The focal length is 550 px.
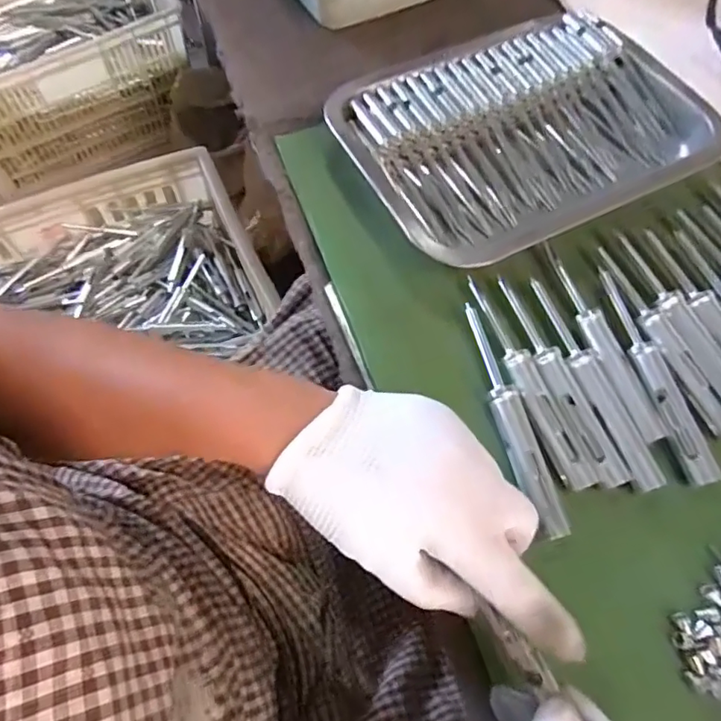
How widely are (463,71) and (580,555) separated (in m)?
0.357

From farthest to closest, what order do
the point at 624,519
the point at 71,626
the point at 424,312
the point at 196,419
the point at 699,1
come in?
the point at 699,1
the point at 424,312
the point at 624,519
the point at 196,419
the point at 71,626

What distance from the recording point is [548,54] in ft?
1.441

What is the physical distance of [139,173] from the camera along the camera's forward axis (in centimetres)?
77.2

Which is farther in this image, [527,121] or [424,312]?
[527,121]

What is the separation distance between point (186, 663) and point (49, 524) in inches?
4.74

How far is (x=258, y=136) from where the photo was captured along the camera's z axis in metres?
0.443

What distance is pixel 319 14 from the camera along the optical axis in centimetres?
48.6

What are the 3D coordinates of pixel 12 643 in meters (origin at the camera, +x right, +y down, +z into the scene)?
(-0.108, 0.087, 0.167)

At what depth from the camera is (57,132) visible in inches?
39.60

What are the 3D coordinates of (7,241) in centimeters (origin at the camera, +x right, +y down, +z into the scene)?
(-49.7, -16.7, 75.7)

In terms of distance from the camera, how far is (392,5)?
19.96 inches

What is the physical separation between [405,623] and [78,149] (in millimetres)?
1054

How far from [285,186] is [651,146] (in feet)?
0.911

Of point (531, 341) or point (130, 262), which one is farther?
point (130, 262)

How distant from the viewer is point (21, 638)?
0.557 feet

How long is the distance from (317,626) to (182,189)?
25.15 inches

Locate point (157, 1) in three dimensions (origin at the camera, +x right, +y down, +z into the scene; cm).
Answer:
(-40.9, -72.2, 108.9)

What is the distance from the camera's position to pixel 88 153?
1.086 metres

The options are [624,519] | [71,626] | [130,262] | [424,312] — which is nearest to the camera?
[71,626]

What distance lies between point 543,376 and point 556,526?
0.287 ft

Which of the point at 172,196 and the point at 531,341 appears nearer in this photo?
the point at 531,341

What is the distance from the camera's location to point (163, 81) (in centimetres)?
105.9
